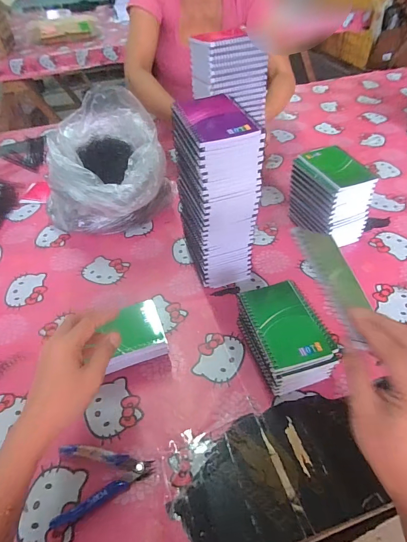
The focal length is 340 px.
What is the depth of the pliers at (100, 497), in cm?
40.8
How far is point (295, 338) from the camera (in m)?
0.443
